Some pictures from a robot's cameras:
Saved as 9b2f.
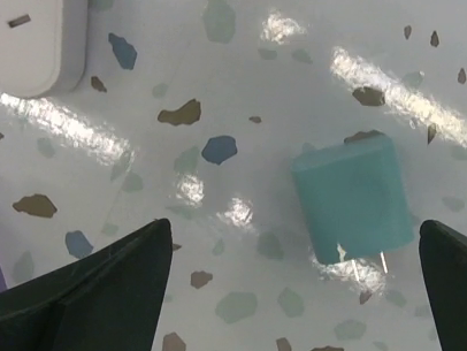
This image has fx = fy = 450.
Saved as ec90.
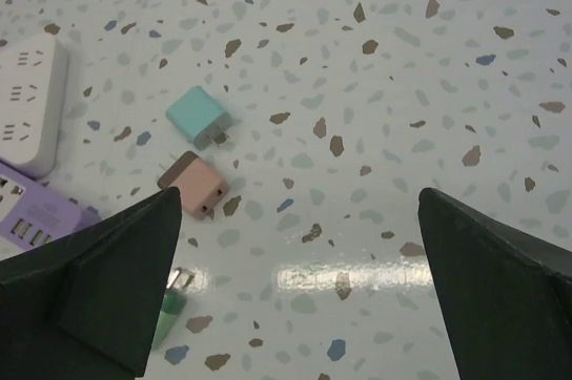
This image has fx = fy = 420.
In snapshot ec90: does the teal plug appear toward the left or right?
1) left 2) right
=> 1) left
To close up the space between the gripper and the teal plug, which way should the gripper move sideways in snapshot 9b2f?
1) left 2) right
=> 2) right
